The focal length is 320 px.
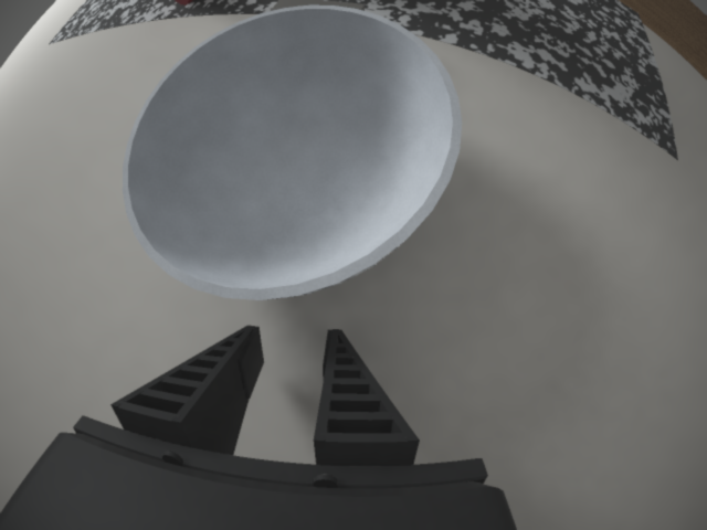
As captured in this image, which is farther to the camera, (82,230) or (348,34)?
(82,230)

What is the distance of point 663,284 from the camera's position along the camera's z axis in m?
0.118

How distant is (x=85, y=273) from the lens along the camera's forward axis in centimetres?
14.2

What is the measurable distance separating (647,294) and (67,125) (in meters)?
0.411

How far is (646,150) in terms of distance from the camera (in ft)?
0.435

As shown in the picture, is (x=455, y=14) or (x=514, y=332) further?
(x=455, y=14)

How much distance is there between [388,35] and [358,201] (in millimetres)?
71

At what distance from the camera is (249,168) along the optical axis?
140mm

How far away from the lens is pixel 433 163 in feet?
0.334

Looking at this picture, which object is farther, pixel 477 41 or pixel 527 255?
pixel 477 41

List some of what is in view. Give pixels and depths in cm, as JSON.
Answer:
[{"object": "bowl", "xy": [291, 152], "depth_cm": 14.0}]

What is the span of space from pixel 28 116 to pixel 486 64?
1.385 ft

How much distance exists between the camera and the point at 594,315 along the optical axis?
0.393 ft

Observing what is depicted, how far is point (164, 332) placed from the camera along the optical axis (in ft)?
0.434

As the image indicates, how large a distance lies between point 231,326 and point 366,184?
0.275 feet

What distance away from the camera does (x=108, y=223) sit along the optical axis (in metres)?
0.146

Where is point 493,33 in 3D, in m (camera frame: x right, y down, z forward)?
(0.088, -0.146, 0.153)

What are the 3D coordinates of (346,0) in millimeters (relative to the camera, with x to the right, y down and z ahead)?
(-5, -178, 165)
